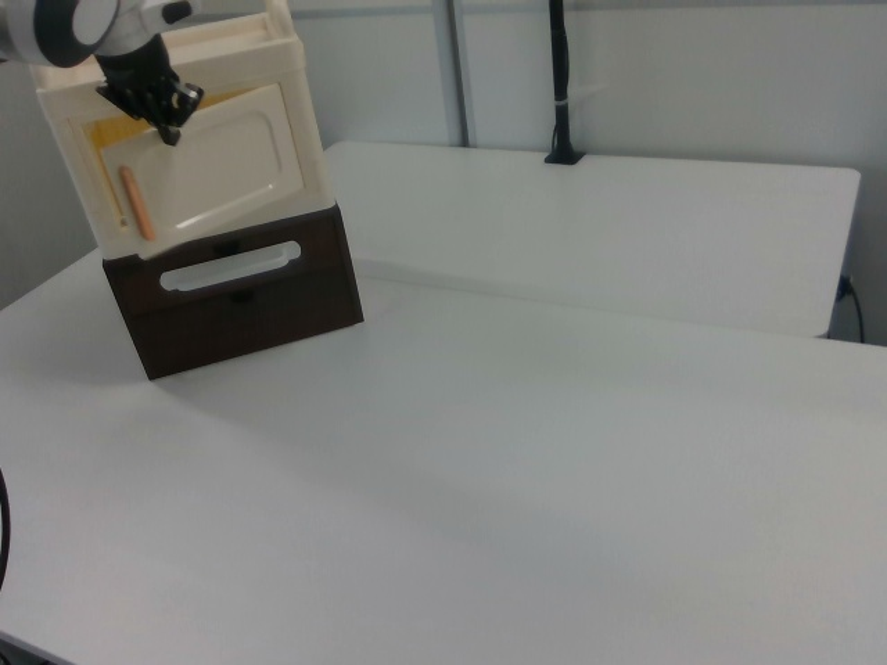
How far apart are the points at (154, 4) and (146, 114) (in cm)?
16.5
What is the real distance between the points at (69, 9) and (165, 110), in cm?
25.8
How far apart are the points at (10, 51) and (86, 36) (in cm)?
6.8
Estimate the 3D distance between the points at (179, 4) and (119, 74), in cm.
10.2
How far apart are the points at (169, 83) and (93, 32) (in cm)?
17.8
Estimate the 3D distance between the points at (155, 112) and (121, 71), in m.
0.087
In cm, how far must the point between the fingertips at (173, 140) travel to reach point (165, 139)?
1.8
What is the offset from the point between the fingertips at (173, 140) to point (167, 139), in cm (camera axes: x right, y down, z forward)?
-0.3, 0.3, -1.9
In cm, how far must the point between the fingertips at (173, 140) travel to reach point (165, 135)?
2.6
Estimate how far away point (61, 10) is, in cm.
73.7
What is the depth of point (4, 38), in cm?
74.6
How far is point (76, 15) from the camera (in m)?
0.749
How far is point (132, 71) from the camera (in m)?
0.909
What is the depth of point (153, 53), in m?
0.911
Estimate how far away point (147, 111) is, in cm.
99.7
